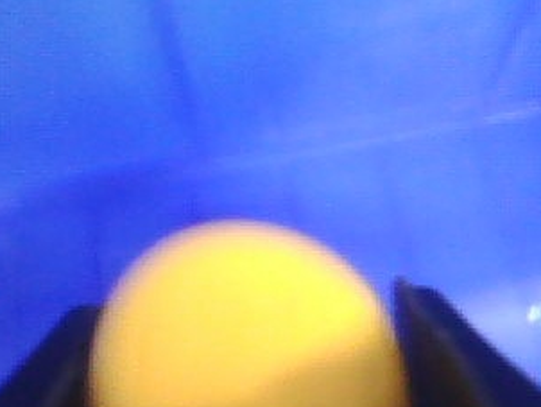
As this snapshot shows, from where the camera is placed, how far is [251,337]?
0.103 meters

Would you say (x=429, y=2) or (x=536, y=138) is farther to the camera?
(x=536, y=138)

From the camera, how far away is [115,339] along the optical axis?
10.5 centimetres

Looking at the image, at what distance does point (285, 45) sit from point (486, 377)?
0.076 metres

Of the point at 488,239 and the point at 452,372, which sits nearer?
the point at 452,372

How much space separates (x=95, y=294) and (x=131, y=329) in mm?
87

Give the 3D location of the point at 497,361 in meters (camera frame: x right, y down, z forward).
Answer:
(0.025, 0.017, 0.102)

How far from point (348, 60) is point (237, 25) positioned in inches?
1.10

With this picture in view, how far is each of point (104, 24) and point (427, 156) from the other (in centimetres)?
8.7

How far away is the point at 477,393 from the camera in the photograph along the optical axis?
98 millimetres

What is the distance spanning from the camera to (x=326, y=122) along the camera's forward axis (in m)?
0.188

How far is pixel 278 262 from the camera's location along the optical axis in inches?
4.30

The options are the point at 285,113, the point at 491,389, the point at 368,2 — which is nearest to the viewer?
the point at 491,389

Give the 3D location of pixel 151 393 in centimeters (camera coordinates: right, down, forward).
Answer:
(-1.3, 2.1, 10.0)

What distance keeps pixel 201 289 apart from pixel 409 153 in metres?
0.102

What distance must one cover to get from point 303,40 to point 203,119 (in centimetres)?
3.1

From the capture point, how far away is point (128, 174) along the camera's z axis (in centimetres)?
19.1

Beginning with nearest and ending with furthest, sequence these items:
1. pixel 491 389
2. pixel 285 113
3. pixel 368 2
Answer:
1. pixel 491 389
2. pixel 368 2
3. pixel 285 113

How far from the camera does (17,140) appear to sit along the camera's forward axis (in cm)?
16.9

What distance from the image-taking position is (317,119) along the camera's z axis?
18.6cm

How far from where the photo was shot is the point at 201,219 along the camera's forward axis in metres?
0.193

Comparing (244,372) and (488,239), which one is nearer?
(244,372)

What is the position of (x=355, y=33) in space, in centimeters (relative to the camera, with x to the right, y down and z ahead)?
(1.5, -3.1, 15.7)
